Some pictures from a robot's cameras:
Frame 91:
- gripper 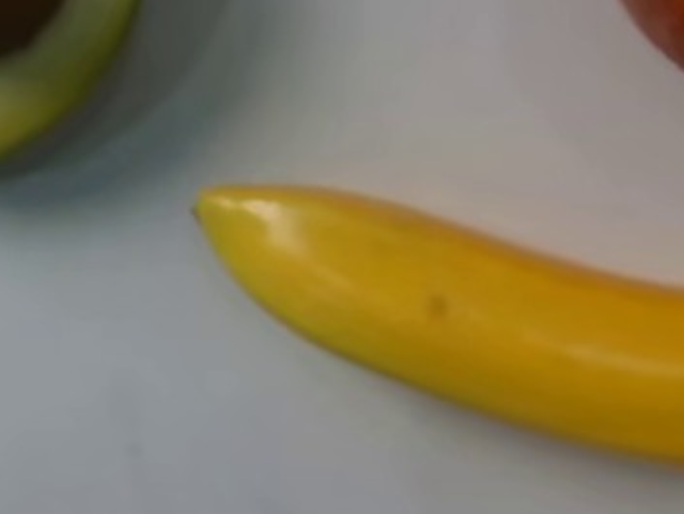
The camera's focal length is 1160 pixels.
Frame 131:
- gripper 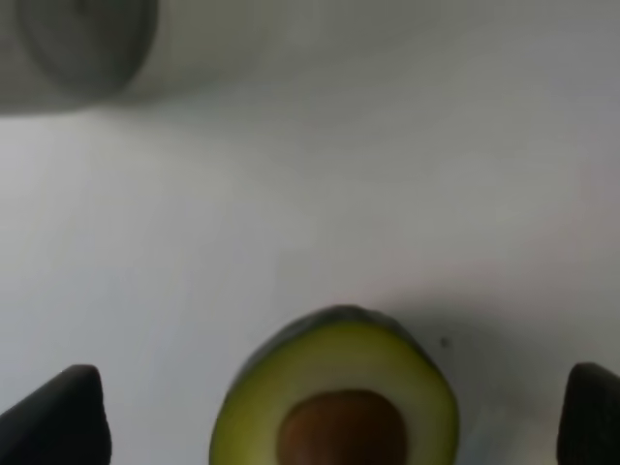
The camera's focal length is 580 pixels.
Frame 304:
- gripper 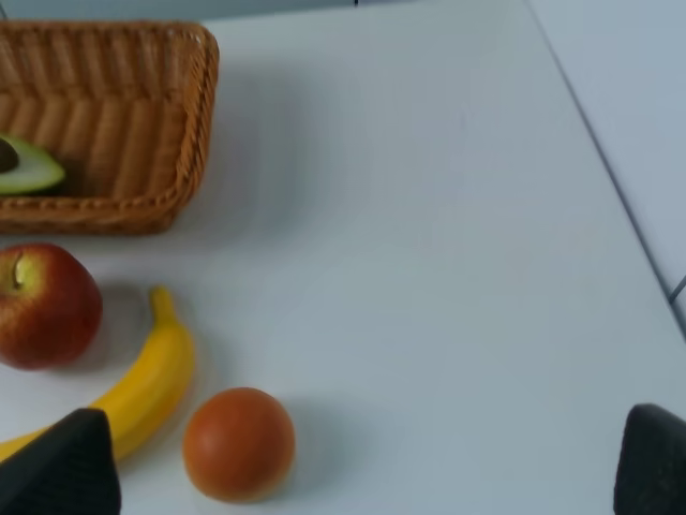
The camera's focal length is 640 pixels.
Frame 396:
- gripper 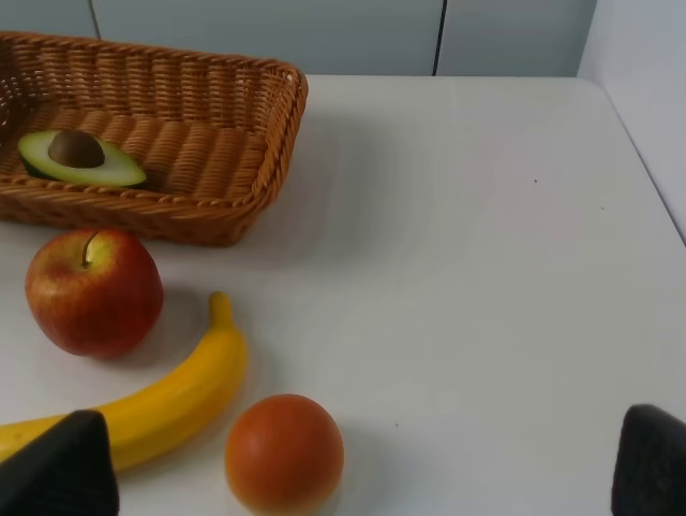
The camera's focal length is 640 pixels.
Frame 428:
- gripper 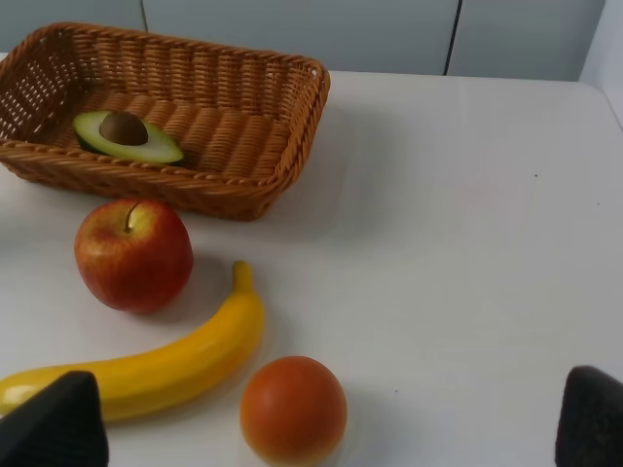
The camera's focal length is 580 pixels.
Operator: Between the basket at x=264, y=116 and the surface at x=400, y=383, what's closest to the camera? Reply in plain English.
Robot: Pretty sure it's the surface at x=400, y=383.
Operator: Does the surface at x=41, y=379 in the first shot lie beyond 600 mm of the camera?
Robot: no
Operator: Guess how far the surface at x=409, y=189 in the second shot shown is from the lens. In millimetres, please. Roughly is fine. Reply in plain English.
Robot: That's 169 mm.
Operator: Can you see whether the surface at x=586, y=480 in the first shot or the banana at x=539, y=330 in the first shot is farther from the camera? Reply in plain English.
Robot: Farther: the surface at x=586, y=480 in the first shot
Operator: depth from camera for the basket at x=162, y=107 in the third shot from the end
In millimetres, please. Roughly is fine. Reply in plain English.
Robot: Looks like 547 mm.
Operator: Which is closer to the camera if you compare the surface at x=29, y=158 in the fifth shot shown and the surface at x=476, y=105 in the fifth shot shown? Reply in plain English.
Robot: the surface at x=29, y=158 in the fifth shot shown
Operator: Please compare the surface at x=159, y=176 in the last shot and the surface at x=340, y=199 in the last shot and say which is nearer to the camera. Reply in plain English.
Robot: The surface at x=159, y=176 in the last shot is the nearer one.
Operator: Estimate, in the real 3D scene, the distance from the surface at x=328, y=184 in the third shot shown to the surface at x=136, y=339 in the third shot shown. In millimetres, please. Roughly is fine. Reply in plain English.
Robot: My estimate is 190 mm.
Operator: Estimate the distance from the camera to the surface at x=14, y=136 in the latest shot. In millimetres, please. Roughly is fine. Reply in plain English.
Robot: Around 523 mm.
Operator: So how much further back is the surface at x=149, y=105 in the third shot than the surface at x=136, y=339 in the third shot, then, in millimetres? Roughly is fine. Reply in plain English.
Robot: Something like 98 mm.
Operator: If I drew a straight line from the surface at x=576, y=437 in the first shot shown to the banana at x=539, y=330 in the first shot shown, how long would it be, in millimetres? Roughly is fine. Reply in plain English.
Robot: About 23 mm, straight-line.
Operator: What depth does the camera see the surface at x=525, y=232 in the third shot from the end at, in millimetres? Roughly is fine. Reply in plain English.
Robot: 499 mm.
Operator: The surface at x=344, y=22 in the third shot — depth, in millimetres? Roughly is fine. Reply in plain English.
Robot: Close to 623 mm.
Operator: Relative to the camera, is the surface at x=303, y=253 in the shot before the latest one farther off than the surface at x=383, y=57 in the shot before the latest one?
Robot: no
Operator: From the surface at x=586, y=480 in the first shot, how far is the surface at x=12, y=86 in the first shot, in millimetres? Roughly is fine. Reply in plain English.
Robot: Approximately 147 mm.
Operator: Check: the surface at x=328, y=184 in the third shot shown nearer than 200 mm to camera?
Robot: no
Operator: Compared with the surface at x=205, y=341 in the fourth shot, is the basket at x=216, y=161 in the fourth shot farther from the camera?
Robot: yes
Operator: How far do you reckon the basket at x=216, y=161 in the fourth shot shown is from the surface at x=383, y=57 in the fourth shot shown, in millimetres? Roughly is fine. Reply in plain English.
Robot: About 308 mm, straight-line.
